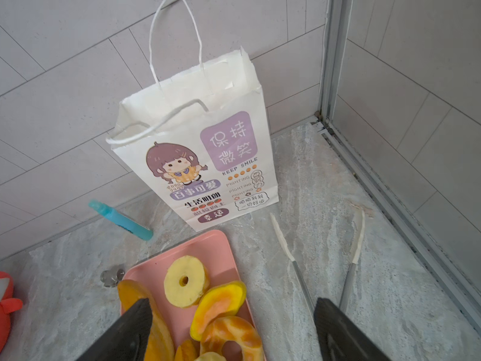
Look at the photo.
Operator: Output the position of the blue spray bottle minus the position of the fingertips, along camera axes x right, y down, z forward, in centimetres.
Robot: -25.3, -2.6, 30.7
